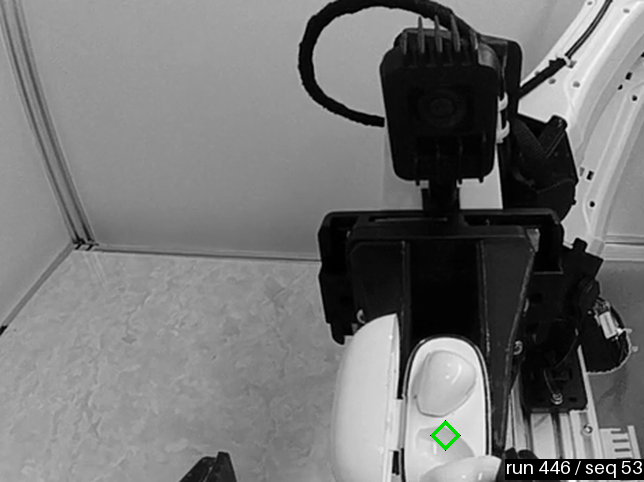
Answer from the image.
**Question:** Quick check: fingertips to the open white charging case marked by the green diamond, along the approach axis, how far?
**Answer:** Approximately 0.017 metres

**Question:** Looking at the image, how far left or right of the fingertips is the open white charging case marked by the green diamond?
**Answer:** 0.021 metres to the right

